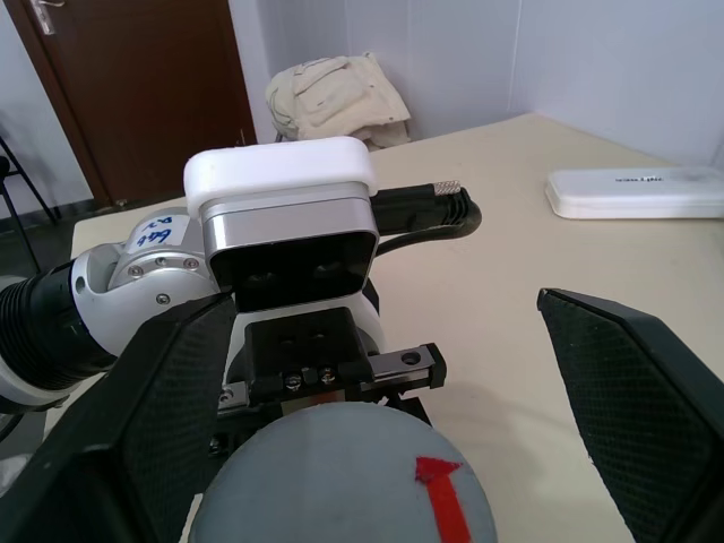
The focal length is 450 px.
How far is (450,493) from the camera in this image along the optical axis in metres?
0.08

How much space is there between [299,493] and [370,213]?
6.4 centimetres

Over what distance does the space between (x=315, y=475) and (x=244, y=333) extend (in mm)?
69

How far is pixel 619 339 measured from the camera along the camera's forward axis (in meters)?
0.07

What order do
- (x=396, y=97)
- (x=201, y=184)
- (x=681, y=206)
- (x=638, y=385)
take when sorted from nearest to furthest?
1. (x=638, y=385)
2. (x=201, y=184)
3. (x=681, y=206)
4. (x=396, y=97)

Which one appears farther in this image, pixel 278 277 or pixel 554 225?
pixel 554 225

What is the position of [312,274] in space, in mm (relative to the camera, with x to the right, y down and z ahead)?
(-10, 1, 120)

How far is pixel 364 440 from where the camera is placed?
0.280 feet

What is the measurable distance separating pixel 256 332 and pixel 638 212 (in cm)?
52.2

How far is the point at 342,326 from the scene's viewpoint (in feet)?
0.46

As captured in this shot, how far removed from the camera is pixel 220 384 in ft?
0.30

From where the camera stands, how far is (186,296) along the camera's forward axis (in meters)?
0.19

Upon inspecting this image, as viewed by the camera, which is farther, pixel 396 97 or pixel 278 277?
pixel 396 97

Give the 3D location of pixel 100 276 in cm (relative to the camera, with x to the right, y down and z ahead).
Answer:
(-11.2, 0.3, 19.9)

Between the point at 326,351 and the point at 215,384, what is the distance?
0.05 m

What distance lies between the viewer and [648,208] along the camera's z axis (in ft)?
1.65

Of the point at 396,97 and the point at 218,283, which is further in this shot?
the point at 396,97

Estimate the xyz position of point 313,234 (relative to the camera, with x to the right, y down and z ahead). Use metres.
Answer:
(-0.009, -0.008, 0.104)

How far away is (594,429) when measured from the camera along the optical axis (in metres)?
0.08

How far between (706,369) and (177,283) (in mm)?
179

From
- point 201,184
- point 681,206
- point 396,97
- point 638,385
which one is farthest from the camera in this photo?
point 396,97

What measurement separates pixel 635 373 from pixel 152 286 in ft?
0.58

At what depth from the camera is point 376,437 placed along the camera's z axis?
0.09 metres
